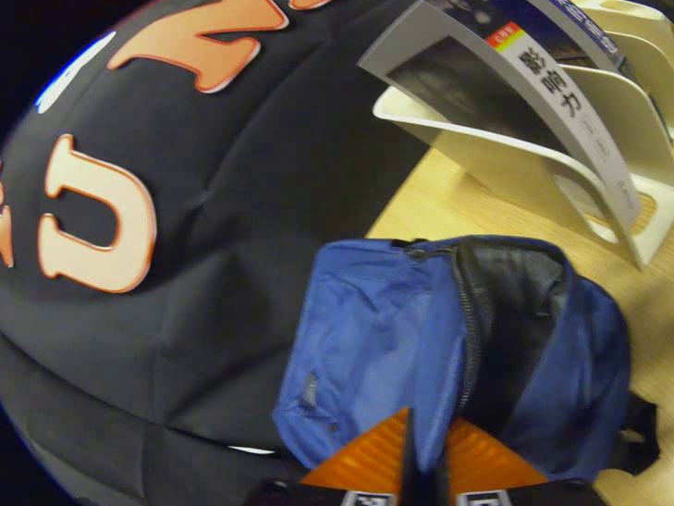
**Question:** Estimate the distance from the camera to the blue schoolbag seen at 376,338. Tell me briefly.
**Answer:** Depth: 30.7 centimeters.

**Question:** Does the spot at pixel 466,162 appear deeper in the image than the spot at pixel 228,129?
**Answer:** no

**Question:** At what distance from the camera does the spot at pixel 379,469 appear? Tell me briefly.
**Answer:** The camera is 7.2 centimeters from the spot at pixel 379,469.

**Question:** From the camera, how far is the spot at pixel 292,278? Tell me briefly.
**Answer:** That's 62.8 centimeters.

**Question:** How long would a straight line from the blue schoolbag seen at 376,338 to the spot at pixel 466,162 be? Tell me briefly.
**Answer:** Just about 22.7 centimeters.

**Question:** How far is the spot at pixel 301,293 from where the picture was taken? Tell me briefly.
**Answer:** Approximately 65.6 centimeters.

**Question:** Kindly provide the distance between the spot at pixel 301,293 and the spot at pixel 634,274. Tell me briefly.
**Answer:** approx 60.6 centimeters

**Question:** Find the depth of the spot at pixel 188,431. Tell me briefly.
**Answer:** About 57.0 centimeters.

